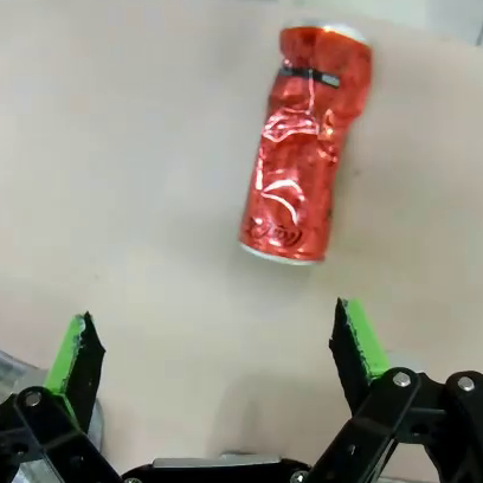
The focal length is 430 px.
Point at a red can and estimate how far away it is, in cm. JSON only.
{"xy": [306, 161], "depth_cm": 20.9}
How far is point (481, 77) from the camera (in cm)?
21.5
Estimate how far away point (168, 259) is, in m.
0.293
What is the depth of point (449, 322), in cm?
24.4
